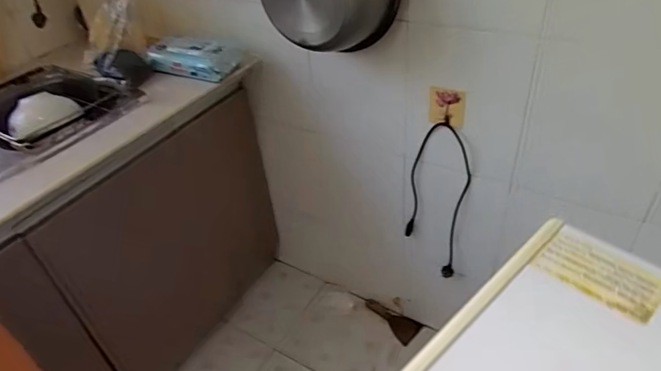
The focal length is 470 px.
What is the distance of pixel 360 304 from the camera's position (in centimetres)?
147.6

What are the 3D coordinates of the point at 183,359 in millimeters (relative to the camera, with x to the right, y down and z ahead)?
(-432, 513, 1389)

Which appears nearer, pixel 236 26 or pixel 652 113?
pixel 652 113

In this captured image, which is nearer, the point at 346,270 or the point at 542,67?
the point at 542,67

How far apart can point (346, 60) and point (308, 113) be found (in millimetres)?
196

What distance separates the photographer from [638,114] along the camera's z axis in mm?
808

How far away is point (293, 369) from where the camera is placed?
1333 mm

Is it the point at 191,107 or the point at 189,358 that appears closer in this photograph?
the point at 191,107

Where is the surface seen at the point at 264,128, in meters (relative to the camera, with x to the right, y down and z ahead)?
(-0.186, -0.160, 1.320)

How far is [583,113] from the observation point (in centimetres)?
85.2

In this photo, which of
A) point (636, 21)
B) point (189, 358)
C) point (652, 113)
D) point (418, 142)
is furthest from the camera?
point (189, 358)

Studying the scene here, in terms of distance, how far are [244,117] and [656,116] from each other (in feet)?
3.05

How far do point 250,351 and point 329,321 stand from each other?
0.25 metres

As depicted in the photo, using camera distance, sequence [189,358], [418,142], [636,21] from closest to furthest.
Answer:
[636,21] < [418,142] < [189,358]

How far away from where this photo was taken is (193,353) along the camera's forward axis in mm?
1405

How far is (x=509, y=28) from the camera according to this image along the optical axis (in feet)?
2.69

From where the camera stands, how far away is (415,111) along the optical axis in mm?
1016

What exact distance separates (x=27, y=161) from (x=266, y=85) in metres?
0.56

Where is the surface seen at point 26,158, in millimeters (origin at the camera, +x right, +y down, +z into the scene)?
(-597, -53, 924)

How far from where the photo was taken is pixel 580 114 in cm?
85.4

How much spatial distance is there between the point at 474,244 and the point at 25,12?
1244 millimetres

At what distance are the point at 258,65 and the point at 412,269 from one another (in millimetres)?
671

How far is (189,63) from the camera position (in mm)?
1077
